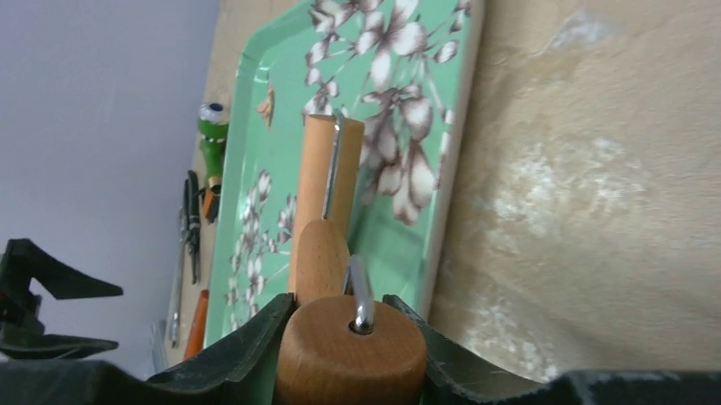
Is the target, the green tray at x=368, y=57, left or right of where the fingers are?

right

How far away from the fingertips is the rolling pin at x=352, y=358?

~6.7 cm

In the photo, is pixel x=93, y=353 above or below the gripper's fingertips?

below

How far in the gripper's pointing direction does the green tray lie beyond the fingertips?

~16.8 cm

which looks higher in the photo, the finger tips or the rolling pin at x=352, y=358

the finger tips

